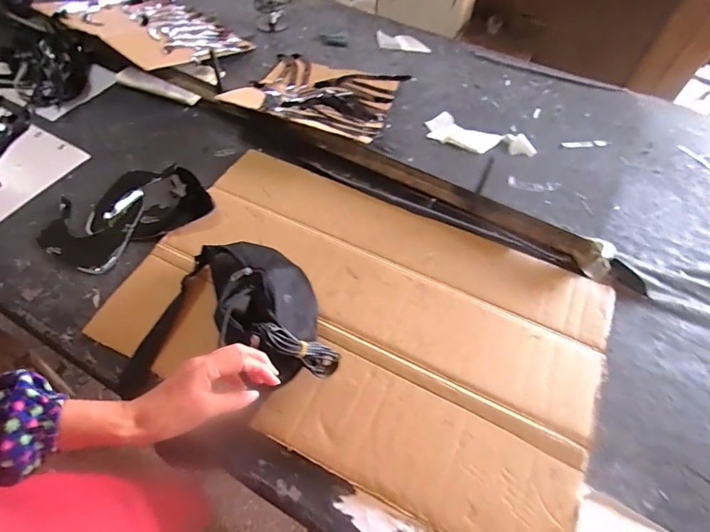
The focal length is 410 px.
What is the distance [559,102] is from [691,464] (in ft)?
2.905

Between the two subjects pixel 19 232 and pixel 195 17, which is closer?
pixel 19 232

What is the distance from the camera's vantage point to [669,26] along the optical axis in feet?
5.532

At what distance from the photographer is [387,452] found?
1.880ft

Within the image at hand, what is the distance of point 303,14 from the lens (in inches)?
50.95

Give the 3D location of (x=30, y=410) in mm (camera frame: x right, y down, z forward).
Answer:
(-268, 120, 337)

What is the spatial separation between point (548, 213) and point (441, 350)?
415 millimetres

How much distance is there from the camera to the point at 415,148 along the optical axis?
0.983 metres

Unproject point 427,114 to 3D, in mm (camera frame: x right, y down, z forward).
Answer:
(185, -390, 1046)

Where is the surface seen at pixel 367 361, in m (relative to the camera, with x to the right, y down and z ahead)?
(0.020, 0.151, 0.644)

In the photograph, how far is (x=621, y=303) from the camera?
2.417 feet

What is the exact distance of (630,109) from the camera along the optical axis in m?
1.066

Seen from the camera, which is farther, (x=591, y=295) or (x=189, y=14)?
(x=189, y=14)

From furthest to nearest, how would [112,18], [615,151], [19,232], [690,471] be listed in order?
[112,18]
[615,151]
[19,232]
[690,471]

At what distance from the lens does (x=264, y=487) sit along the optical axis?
1.847ft

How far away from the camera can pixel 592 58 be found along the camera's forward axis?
6.197 ft

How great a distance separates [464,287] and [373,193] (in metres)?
0.280

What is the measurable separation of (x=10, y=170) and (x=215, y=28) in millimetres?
701

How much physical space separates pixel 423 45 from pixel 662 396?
1.087 metres

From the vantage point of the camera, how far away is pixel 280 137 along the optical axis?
929 millimetres

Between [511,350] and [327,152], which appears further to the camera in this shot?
[327,152]

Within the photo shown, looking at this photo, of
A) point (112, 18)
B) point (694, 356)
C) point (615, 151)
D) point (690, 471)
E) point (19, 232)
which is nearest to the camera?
point (690, 471)

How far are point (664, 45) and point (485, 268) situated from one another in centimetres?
175.1
